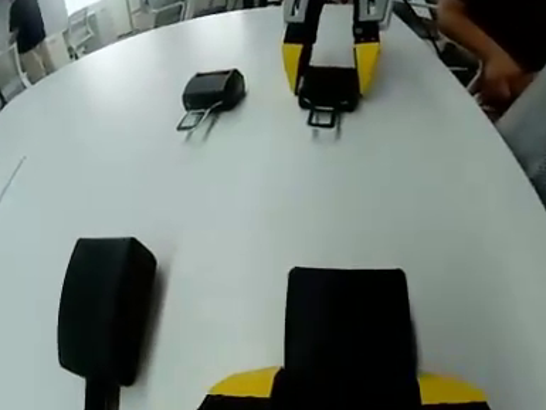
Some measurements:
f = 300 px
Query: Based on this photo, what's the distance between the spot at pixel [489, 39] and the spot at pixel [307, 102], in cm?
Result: 61 centimeters
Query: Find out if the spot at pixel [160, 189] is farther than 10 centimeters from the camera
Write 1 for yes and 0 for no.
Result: 1
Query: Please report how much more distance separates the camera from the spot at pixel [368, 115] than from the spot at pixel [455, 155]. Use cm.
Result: 4 centimeters
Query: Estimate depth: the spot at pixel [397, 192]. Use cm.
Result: 18 centimeters
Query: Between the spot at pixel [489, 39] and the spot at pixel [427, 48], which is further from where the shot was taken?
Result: The spot at pixel [489, 39]
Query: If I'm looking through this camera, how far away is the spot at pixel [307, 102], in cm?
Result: 24 centimeters
